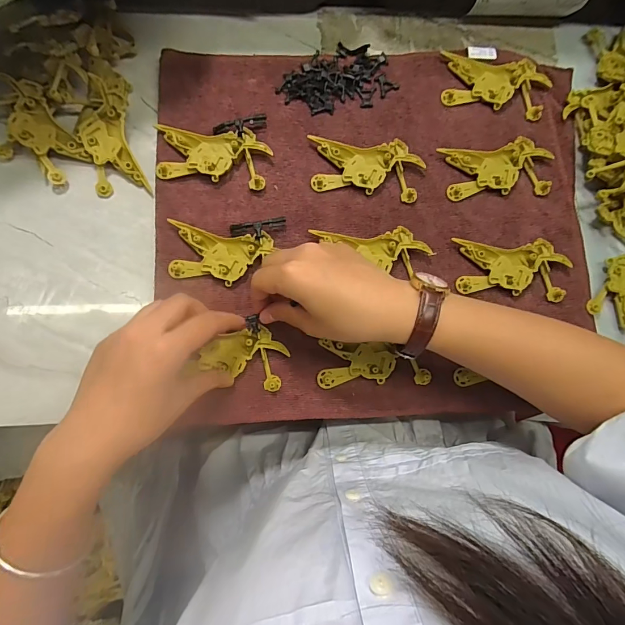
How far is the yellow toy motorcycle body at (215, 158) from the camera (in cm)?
34.3
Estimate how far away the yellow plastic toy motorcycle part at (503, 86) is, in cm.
37.1
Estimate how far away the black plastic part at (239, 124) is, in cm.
34.6
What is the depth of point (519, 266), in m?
0.340
